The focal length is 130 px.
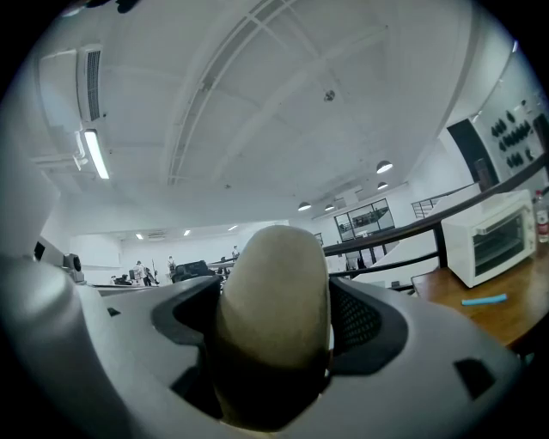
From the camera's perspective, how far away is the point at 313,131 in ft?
8.662

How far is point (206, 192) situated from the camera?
11.795 ft

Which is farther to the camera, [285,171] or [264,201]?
[264,201]

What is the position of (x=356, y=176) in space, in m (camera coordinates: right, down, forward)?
(3.457, -1.795, 4.742)

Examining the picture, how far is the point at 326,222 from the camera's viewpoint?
6971 mm

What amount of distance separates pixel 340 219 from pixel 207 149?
22.302 ft

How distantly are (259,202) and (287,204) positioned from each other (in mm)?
1403

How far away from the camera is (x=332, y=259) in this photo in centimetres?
673.5

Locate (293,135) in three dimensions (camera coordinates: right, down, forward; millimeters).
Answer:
(442, -1987, 2720)

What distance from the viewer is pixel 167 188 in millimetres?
2931

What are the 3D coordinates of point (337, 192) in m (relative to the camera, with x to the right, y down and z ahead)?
(3.001, -1.271, 5.777)

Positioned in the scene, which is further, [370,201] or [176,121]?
[370,201]

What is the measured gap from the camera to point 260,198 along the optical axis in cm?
471.9

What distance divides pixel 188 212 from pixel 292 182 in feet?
11.742

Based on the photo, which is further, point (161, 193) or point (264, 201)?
point (264, 201)

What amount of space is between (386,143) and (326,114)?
2488 millimetres

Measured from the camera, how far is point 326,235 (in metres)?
6.914

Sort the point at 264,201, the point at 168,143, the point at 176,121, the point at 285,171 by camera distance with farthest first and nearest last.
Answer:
the point at 264,201, the point at 285,171, the point at 168,143, the point at 176,121

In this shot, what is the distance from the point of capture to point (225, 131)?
226.8 cm

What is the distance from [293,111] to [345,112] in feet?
3.977

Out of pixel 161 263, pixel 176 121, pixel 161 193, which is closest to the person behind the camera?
pixel 176 121

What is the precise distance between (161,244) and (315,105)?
8.877 meters

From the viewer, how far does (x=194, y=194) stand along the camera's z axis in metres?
3.396
